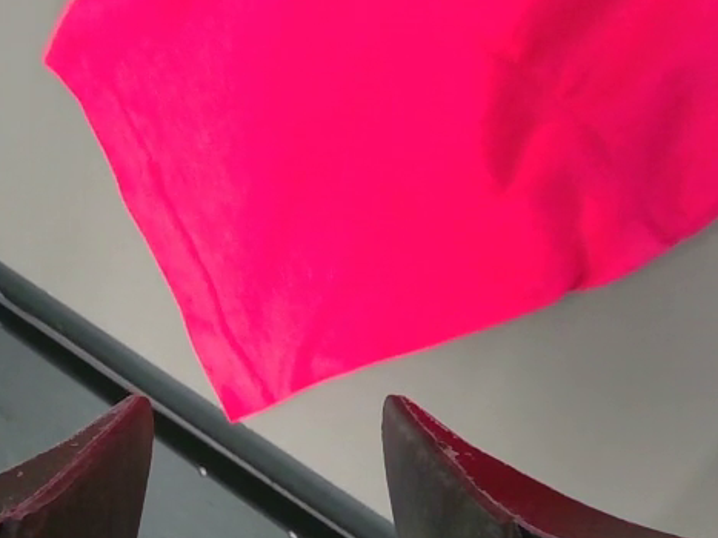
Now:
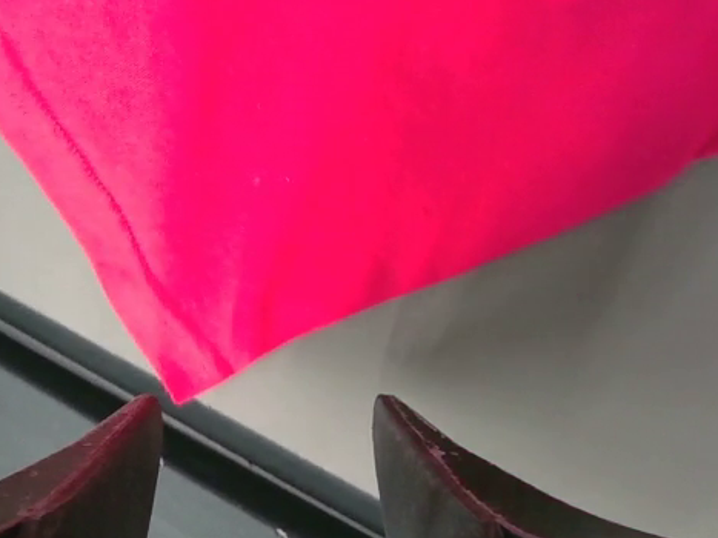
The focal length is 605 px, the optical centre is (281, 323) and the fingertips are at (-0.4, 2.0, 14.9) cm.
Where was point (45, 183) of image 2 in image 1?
[159, 258]
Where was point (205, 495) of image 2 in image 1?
[235, 502]
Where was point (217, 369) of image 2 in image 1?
[263, 399]
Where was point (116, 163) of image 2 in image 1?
[214, 251]
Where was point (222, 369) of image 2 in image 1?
[267, 399]
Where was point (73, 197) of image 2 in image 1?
[177, 269]
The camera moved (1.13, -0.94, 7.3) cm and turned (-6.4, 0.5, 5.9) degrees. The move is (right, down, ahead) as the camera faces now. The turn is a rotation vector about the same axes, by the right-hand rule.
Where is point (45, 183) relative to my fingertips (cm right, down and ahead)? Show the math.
Match in image 1: (159, 258)
Lens distortion: small
Corrected for the turn = (159, 258) rotated by (6.4, -0.5, -5.9) degrees = (142, 202)
Shift in x = 142 - 45 = 97 px
Pixels from centre = 142 - 281 = -139 px
Depth = (focal length * move right - pixels from centre * move ahead) / shift = (605 * 1.13 - (-139) * 7.3) / 97 = (683.65 - (-1014.7)) / 97 = 1698.35 / 97 = 17.5 cm
Right of the camera = (x - centre x) * depth / focal length = (45 - 281) * 17.5 / 605 = -6.8 cm
Down from the camera = (y - centre y) * depth / focal length = (183 - 323) * 17.5 / 605 = -4.0 cm
Offset = (right, down, depth) - fingertips = (-6.8, -4.0, 17.5) - (-0.4, 2.0, 14.9) = (-6.4, -6.0, 2.6) cm
Between the fingers? no
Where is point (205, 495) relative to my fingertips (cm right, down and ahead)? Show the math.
Match in image 1: (235, 502)
Lens distortion: small
Corrected for the turn = (235, 502) rotated by (6.4, -0.5, -5.9) degrees = (246, 435)
Shift in y = 435 - 495 = -60 px
Pixels from centre = 435 - 323 = 112 px
Depth = (focal length * move down - pixels from centre * move ahead) / shift = (605 * (-0.94) - 112 * 7.3) / (-60) = (-568.7 - 817.6) / (-60) = -1386.3 / (-60) = 23.1 cm
Right of the camera = (x - centre x) * depth / focal length = (205 - 281) * 23.1 / 605 = -2.9 cm
Down from the camera = (y - centre y) * depth / focal length = (495 - 323) * 23.1 / 605 = 6.6 cm
Offset = (right, down, depth) - fingertips = (-2.9, 6.6, 23.1) - (-0.4, 2.0, 14.9) = (-2.5, 4.6, 8.2) cm
Between the fingers? no
